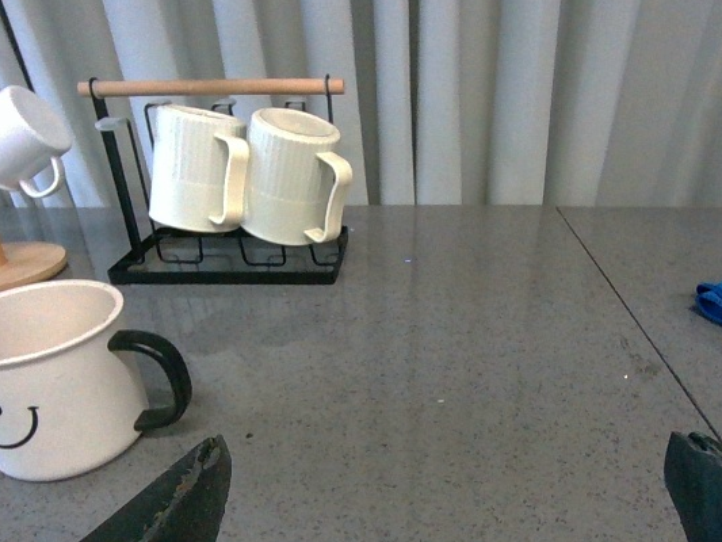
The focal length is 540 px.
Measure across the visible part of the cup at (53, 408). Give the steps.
True size ≈ 11.9 cm
Opposite edges: (24, 287), (70, 477)
Size in the image = √((70 − 24)² + (477 − 287)²) = 195 px
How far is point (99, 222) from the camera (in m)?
0.704
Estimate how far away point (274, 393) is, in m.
0.374
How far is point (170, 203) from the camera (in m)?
0.477
